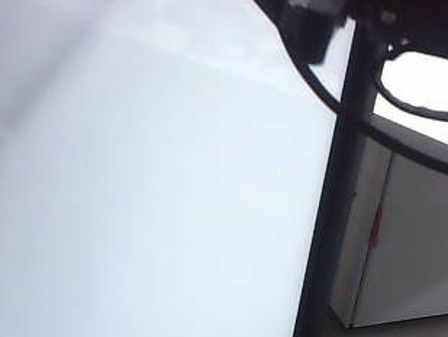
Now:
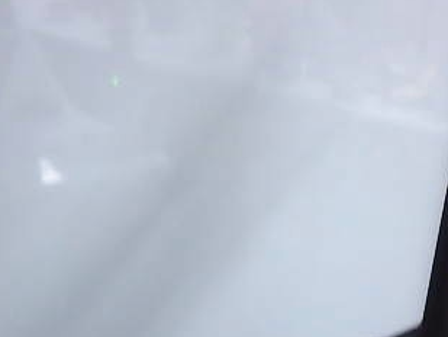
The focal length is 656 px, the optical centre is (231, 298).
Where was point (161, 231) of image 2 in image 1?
out of view
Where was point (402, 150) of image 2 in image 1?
[273, 172]
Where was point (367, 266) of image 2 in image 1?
[237, 295]
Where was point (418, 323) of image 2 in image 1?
out of view
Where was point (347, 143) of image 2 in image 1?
[213, 173]
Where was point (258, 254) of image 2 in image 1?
[114, 309]
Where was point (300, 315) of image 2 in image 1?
out of view
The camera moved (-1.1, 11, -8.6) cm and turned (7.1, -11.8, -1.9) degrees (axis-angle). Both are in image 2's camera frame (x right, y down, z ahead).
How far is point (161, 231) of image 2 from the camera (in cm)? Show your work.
Same point in image 1: out of view, so can't triangulate
Estimated depth ≈ 52.3 cm
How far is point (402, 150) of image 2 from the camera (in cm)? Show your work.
Same point in image 1: (273, 172)
Lens distortion: small
Corrected for the turn = (273, 172) rotated by (-7.1, 11.8, 1.9) degrees = (414, 256)
Shift in y = 256 - 150 = 106 px
Pixels from centre = 256 - 298 = -42 px
Depth = (focal length × move down - pixels from centre × move ahead) / shift = (656 × 11 - (-42) × (-8.6)) / 106 = (7216 - 361.2) / 106 = 6854.8 / 106 = 64.7 cm
